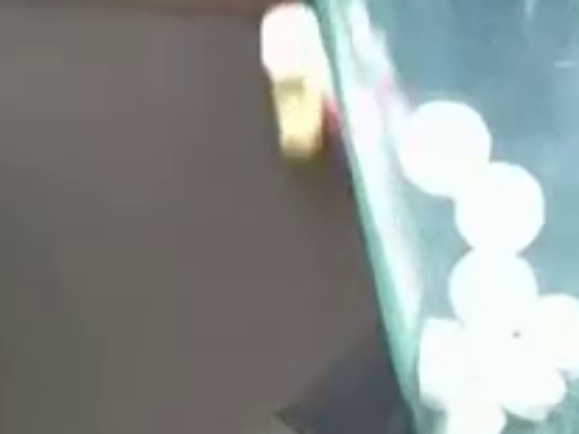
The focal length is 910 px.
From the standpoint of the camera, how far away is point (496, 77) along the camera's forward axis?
72 millimetres

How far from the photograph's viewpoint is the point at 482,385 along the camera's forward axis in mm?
81

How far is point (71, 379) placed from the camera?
1.257 feet

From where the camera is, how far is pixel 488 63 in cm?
7.1

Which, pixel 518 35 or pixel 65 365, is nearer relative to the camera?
pixel 518 35

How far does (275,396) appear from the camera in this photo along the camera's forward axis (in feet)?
1.21

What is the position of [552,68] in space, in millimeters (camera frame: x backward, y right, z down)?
(-72, 22, -12)

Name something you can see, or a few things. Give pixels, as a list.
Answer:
- clear green medicine bottle (488, 219)

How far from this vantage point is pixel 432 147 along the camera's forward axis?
75 mm

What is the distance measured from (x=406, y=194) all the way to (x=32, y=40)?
0.48 metres

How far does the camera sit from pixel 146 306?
0.40 meters

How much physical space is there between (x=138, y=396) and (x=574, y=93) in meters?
0.32

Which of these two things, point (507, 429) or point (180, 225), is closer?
point (507, 429)

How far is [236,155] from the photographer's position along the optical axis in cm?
45.5

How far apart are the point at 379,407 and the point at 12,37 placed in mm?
489

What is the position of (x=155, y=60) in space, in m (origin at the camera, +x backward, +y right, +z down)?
(-0.505, -0.070, -0.085)

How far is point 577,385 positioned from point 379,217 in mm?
24

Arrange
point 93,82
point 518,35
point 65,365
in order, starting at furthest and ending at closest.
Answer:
point 93,82 → point 65,365 → point 518,35
